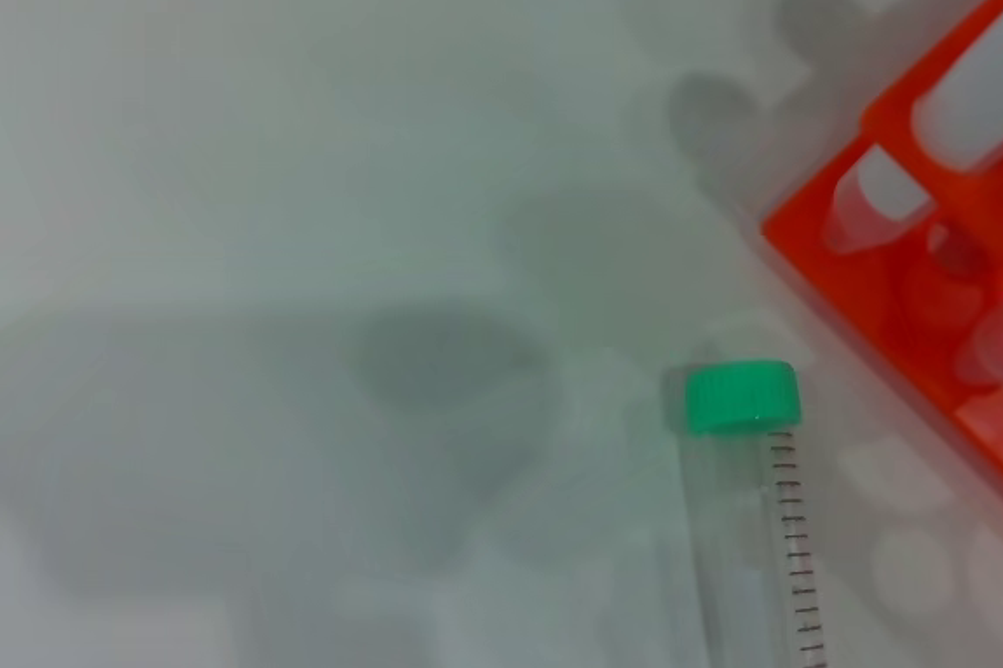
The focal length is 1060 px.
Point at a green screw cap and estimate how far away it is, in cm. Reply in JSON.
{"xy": [735, 398], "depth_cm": 19.2}
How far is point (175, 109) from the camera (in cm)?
20.7
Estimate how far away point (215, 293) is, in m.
0.20
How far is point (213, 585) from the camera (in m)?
0.18
